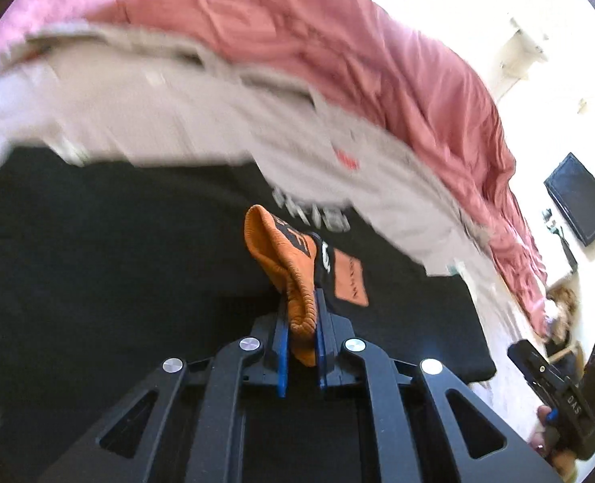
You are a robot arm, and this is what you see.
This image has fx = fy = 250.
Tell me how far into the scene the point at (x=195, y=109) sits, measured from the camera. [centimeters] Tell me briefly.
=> Looking through the camera, the point at (x=195, y=109) is about 25.4 centimeters away.
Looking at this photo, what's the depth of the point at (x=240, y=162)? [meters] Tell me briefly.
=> Looking through the camera, the point at (x=240, y=162) is about 0.216 meters away.
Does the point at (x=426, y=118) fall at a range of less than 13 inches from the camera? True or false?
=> False.
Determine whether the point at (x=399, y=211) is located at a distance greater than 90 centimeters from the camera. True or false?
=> False.
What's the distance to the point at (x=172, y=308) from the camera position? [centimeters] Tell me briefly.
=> Relative to the camera, the point at (x=172, y=308) sits at a depth of 12.3 centimeters.
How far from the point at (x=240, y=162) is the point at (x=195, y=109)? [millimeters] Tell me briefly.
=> As the crow flies, the point at (x=195, y=109) to the point at (x=240, y=162) is 121 millimeters.
